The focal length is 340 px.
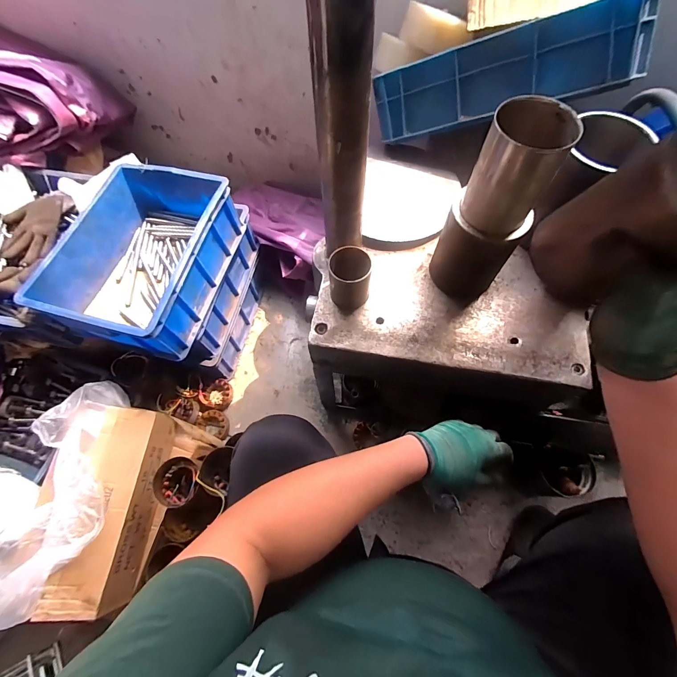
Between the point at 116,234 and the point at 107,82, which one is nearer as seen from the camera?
the point at 116,234

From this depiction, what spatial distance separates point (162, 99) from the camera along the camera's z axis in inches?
39.50

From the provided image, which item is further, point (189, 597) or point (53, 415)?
point (53, 415)

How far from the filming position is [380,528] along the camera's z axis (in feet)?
2.719

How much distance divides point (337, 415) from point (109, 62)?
115.2 cm

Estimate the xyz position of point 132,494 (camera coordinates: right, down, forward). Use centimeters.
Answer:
(-41.3, 31.2, 67.3)

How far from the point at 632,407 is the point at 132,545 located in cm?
86.3

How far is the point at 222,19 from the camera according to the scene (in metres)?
0.805

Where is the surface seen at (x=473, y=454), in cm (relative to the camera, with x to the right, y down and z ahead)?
(18.8, 16.1, 46.7)

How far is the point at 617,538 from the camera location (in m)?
0.386

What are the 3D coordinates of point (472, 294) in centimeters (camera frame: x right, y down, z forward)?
(23.8, -7.8, 59.5)

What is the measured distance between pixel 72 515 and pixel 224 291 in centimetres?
55.7

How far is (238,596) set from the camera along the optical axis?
0.294m

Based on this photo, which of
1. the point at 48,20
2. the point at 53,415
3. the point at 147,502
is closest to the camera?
the point at 53,415

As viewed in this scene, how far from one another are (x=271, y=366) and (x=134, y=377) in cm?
35.2

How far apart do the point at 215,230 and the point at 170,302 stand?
0.687ft

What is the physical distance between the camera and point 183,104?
3.315 ft

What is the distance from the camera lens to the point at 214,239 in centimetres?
75.3

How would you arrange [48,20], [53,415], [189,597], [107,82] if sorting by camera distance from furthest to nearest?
[107,82] → [48,20] → [53,415] → [189,597]

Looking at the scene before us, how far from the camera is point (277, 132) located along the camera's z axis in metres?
1.047

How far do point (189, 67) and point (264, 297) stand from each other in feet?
2.147

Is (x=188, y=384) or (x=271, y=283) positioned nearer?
(x=188, y=384)

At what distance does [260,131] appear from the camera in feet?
3.435
